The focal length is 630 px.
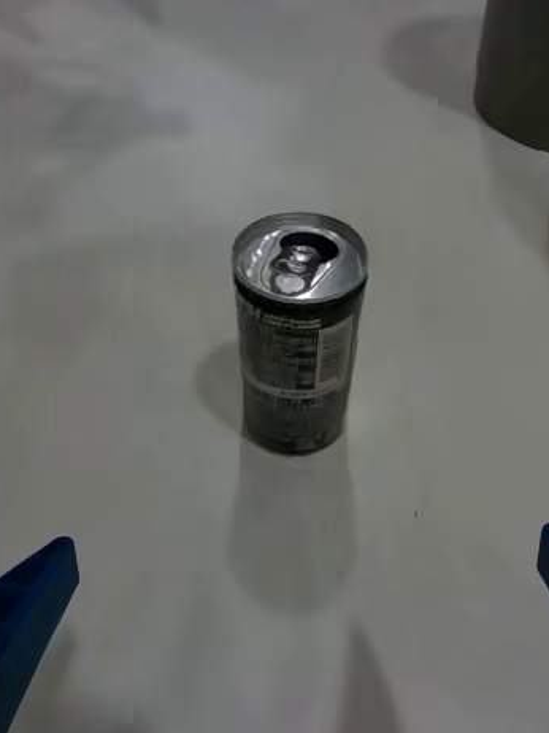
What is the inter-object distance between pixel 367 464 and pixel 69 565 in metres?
0.172

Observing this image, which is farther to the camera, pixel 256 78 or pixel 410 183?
pixel 256 78

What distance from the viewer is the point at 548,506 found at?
0.274m

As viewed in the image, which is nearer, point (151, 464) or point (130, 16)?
point (151, 464)

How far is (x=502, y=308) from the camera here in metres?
0.357

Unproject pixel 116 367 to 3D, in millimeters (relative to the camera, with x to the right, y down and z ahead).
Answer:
(-80, 0, 322)

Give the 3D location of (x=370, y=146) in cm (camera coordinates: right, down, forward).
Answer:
(7.3, -16.6, 47.0)

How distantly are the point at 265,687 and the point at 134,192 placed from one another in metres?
0.319

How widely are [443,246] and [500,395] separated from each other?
0.397 feet

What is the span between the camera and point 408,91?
527 mm

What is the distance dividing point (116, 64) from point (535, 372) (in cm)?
44.1

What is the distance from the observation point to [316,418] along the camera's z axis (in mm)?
269

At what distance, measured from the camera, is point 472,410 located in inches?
12.15

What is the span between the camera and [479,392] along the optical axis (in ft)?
1.039

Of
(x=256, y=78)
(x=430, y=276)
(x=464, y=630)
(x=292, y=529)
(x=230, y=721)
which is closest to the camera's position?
(x=230, y=721)

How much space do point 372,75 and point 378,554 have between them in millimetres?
444

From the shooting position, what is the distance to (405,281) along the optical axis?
0.371m

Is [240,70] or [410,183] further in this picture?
[240,70]

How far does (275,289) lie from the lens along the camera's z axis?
22.0 cm

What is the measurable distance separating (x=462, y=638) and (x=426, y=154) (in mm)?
353

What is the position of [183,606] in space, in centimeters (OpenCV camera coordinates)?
(-3.5, 9.3, 24.1)

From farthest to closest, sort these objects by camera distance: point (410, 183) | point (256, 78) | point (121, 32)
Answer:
point (121, 32) > point (256, 78) > point (410, 183)

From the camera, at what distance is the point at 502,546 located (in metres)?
0.261
